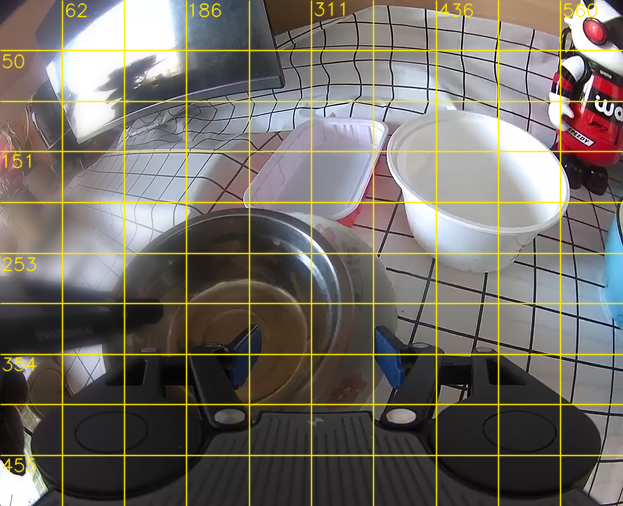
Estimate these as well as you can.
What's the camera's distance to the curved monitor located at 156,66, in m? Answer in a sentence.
The camera sees the curved monitor located at 156,66 at a depth of 0.339 metres.

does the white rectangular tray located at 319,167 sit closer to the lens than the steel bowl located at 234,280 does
no

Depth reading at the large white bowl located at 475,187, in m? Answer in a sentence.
From where the picture was taken, the large white bowl located at 475,187 is about 0.261 metres away.

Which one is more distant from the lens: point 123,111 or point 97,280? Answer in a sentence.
Comparing point 123,111 with point 97,280, the object at greater depth is point 123,111.

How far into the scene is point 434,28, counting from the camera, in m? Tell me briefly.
Point 434,28 appears at a camera distance of 0.255 metres.

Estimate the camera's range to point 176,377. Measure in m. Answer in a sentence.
Seen from the camera, point 176,377 lies at a depth of 0.078 metres.

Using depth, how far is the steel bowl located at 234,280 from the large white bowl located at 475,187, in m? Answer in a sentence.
Measured in 3D, the distance from the steel bowl located at 234,280 to the large white bowl located at 475,187 is 0.249 metres.

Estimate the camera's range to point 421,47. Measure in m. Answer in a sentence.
Seen from the camera, point 421,47 lies at a depth of 0.292 metres.

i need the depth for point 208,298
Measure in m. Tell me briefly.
The scene depth at point 208,298 is 0.167 metres.

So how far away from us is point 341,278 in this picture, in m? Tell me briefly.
Along the camera's viewing axis, point 341,278 is 0.128 metres out.

